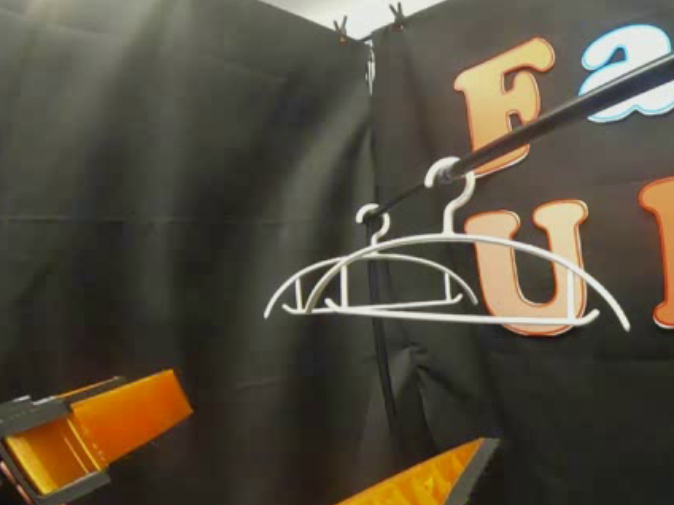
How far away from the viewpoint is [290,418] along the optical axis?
3.743 ft

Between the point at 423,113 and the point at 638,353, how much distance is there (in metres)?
0.902

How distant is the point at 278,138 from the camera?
1326 mm

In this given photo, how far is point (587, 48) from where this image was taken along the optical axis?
3.210 ft

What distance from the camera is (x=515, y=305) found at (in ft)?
3.537

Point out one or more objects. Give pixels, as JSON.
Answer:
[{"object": "hangers", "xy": [445, 305]}]

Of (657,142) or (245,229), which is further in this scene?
(245,229)

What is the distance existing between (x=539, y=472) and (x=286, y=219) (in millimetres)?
904

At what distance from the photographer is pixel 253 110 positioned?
1289 millimetres

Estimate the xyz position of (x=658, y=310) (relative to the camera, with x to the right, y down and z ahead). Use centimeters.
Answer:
(57.9, 13.2, 79.5)

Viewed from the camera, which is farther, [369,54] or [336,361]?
[369,54]

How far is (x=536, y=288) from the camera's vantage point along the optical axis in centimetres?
103.5

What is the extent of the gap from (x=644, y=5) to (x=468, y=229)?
2.420 ft

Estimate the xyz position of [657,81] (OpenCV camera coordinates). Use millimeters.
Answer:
(207, -136, 278)

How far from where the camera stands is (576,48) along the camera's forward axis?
100.1 centimetres

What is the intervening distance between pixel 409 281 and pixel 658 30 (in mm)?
871

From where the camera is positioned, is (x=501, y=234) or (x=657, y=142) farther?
(x=501, y=234)

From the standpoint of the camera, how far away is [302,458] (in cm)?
112.3
